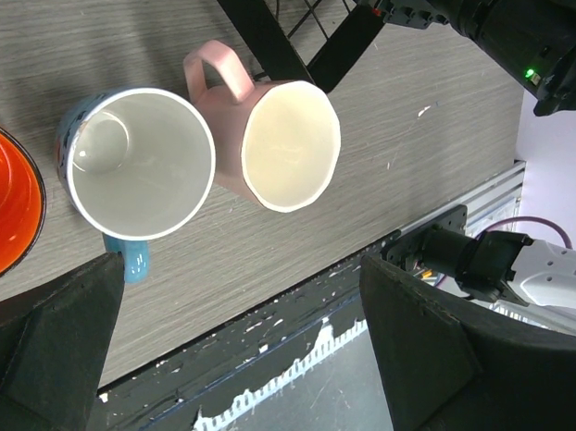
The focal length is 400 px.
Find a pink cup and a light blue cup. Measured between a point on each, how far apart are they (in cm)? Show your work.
Pink cup: at (272, 121), depth ≈ 27.2 cm
Light blue cup: at (133, 135), depth ≈ 29.7 cm
Offset in the image plane ≈ 10.2 cm
Depth offset = 29.7 − 27.2 = 2.5 cm
Straight-line distance = √(offset in the image plane² + depth offset²) = √(10.2² + 2.5²) = 10.5 cm
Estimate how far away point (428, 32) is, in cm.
47.8
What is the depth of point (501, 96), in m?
0.622
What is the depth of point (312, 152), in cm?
28.1
